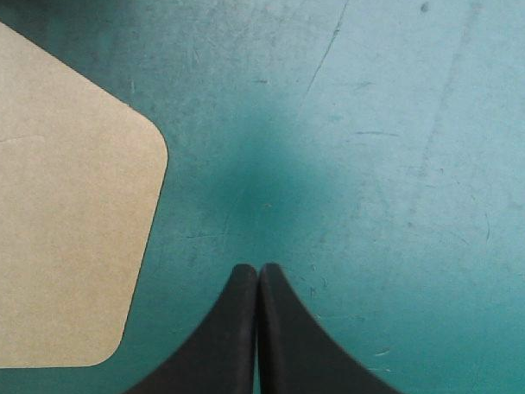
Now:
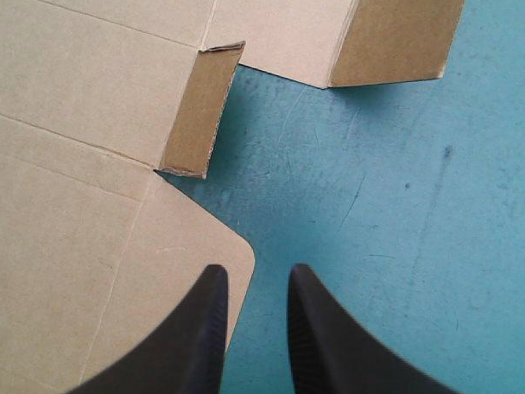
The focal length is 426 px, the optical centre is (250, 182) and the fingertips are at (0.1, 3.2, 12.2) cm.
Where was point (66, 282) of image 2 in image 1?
out of view
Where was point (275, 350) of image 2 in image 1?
[208, 286]
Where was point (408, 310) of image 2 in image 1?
[415, 216]
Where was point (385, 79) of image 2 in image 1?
out of view
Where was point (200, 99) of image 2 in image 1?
out of view
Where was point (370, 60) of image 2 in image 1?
out of view
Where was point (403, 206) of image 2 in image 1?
[416, 45]
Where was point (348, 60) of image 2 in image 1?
out of view
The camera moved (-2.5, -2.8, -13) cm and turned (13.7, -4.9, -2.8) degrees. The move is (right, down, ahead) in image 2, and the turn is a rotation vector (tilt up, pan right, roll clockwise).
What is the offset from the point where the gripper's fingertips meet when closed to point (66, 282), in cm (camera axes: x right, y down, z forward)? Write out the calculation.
Match in image 1: out of view, so can't triangulate
Estimated depth ≈ 33.4 cm
Right of the camera ≈ -14.2 cm
Down from the camera ≈ 7.7 cm
From the fingertips = (right, down, depth) - fingertips = (-14.2, 7.7, 33.4) - (0.1, 3.2, 12.2) = (-14.3, 4.5, 21.2) cm
If I closed now, would that point be between the fingertips? no
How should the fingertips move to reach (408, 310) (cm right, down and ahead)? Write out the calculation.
Match in image 1: (415, 216)
Lens distortion: small
Corrected for the turn = (415, 216) rotated by (-13.7, 4.9, 2.8) degrees = (464, 336)
Shift in x = 464 - 408 = 56 px
Pixels from centre = 464 - 250 = 214 px
Depth = (focal length × move right - pixels from centre × move ahead) / shift = (426 × (-2.5) - 214 × (-13)) / 56 = (-1065 - (-2782)) / 56 = 1717 / 56 = 30.7 cm
Right of the camera ≈ 11.3 cm
Down from the camera ≈ 9.1 cm
From the fingertips = (right, down, depth) - fingertips = (11.3, 9.1, 30.7) - (0.1, 3.2, 12.2) = (11.2, 5.9, 18.5) cm
If I closed now, would that point be between the fingertips? no
